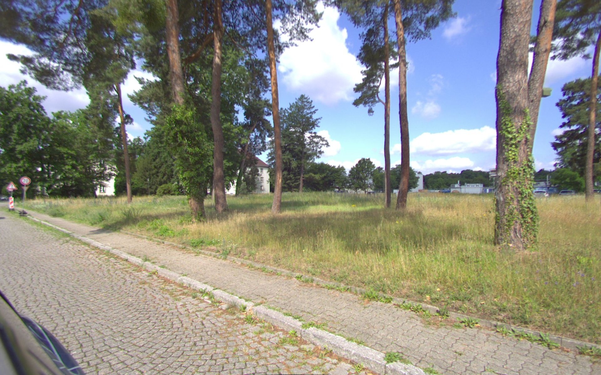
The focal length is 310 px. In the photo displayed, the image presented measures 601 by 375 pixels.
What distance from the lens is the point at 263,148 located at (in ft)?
194

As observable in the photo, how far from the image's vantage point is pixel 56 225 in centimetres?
1653

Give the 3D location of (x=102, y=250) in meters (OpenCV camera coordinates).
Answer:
(-5.40, 1.73, 8.71)

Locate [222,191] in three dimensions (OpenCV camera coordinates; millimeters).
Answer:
(-4380, 294, 18557)

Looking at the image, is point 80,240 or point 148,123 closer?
point 80,240

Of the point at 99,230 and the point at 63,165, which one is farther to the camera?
the point at 63,165

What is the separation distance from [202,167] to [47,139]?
155ft

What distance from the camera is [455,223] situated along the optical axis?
978cm

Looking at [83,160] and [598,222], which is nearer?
[598,222]

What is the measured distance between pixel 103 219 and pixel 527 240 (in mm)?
16268

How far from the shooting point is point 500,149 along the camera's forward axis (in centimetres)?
549

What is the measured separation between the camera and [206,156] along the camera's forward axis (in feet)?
39.8

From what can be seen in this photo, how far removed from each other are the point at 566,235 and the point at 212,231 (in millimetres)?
8587

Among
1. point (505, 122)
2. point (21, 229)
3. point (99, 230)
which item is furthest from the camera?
point (21, 229)

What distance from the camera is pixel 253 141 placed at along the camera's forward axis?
5968cm

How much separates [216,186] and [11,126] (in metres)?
45.4

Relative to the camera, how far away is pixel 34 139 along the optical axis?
150 feet

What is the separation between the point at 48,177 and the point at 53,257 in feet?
172

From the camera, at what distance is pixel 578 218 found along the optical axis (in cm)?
849

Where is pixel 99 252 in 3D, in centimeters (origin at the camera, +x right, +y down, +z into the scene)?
(-542, 175, 860)

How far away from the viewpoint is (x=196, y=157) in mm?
11806

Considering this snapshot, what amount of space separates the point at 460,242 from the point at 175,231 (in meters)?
8.11

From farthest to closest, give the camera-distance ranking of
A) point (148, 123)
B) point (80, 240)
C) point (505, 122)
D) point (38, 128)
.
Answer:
point (38, 128) > point (148, 123) > point (80, 240) > point (505, 122)
